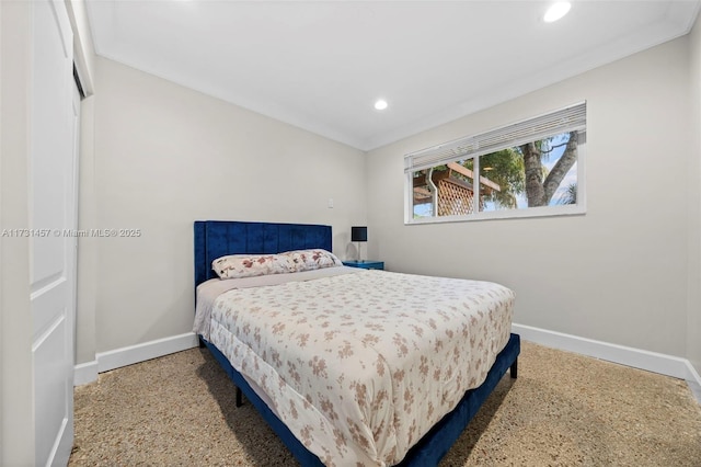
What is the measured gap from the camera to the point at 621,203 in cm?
209

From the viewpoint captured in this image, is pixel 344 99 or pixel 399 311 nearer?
pixel 399 311

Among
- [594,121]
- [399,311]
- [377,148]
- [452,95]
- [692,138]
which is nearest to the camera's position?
[399,311]

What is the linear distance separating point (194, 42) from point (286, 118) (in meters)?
1.18

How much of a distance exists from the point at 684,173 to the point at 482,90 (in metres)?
1.70

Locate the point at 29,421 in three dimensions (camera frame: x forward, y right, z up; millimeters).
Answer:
(743, -917, -536)

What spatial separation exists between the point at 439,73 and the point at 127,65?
2.70 m

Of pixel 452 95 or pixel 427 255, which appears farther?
pixel 427 255

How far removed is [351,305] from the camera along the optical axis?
140 cm

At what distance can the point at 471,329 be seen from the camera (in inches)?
50.4

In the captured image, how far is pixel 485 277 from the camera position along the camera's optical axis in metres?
2.82

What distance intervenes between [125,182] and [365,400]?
97.6 inches

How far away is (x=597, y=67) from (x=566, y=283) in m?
1.85

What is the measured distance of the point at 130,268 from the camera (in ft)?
7.01

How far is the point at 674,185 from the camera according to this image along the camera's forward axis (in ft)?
6.24

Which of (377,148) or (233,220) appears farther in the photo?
(377,148)

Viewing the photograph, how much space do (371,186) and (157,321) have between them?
3.09m

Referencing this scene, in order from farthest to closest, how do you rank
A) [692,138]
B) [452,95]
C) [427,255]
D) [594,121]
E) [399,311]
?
[427,255] → [452,95] → [594,121] → [692,138] → [399,311]

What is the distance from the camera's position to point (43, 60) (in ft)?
2.83

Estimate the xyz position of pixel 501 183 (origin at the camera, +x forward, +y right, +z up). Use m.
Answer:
(2.90, 1.68, 0.55)

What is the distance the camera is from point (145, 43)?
205cm

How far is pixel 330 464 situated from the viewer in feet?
2.64

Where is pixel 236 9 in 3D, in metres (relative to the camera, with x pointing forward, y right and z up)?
(1.75, -0.77, 1.50)
